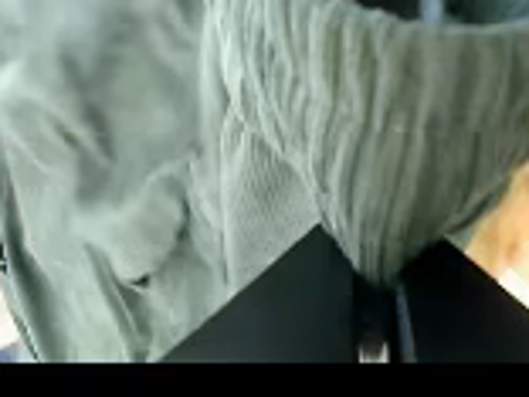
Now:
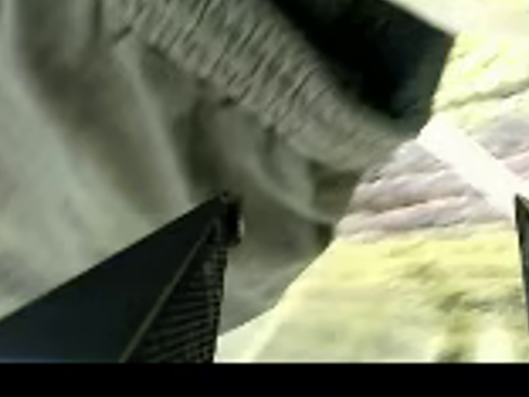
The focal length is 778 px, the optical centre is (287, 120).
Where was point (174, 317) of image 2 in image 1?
on the gripper
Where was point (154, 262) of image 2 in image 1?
on the gripper
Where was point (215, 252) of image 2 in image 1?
on the gripper
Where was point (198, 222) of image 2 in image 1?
on the gripper
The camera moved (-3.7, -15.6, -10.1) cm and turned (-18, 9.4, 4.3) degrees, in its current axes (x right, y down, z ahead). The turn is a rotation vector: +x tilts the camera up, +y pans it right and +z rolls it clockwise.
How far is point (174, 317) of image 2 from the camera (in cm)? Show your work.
Same point in image 1: it moves with the camera, so can't triangulate
Depth by eye ≈ 13.0 cm
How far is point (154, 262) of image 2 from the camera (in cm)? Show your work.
Same point in image 1: it moves with the camera, so can't triangulate
Depth by eye ≈ 13.0 cm
